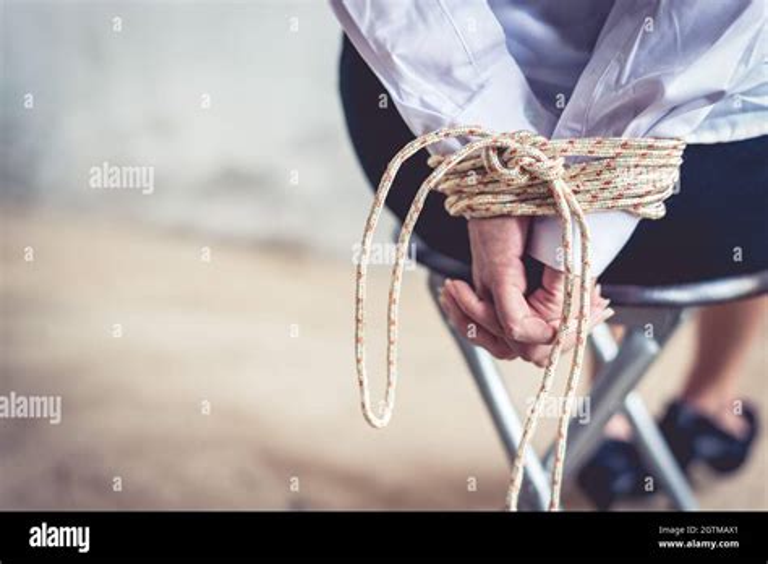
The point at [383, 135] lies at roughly 1.54 m from the camera.
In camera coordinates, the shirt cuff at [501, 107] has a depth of 1.41 m.
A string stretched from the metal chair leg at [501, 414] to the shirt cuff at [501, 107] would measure 0.37 m.
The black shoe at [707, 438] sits 2.19 m from the camera.
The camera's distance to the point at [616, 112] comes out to 1.39 m.
